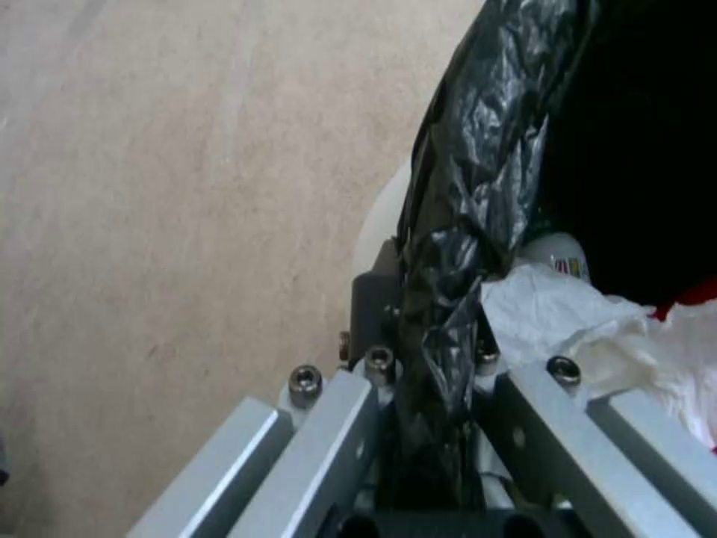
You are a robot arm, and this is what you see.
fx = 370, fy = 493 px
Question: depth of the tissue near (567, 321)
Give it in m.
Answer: 0.170 metres

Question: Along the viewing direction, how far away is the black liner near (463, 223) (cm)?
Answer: 10.1 centimetres

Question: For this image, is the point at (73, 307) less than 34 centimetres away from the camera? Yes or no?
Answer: no

